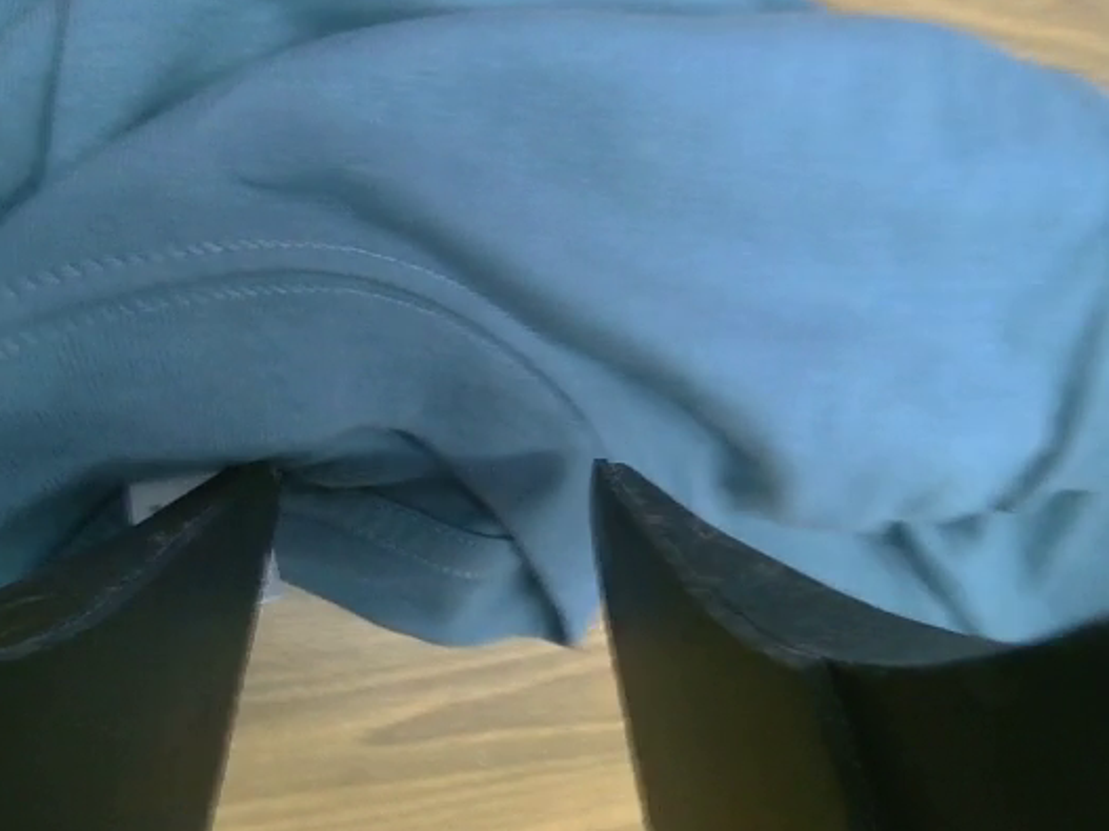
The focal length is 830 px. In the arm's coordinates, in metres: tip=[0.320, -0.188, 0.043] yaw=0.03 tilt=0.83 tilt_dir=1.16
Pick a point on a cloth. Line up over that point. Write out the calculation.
Cloth: pixel (430, 192)
Spot straight below the gripper: (428, 477)
Offset right in the picture ≈ -0.005 m
Offset up in the picture ≈ 0.049 m
Picture right, in the arm's axes = (cos(yaw), sin(yaw)) = (cos(0.03), sin(0.03)) = (1.000, 0.030)
Picture up, in the arm's axes = (-sin(yaw), cos(yaw)) = (-0.030, 1.000)
Move = offset right × picture right + offset up × picture up = -0.005 × (1.000, 0.030) + 0.049 × (-0.030, 1.000) = (-0.006, 0.049) m
Target = tip + move = (0.320, -0.188) + (-0.006, 0.049) = (0.314, -0.139) m
Distance to move = √((-0.006)² + 0.049²) = 0.049 m
Already lined up (within 0.02 m)? 0.049 ≥ 0.02, so no
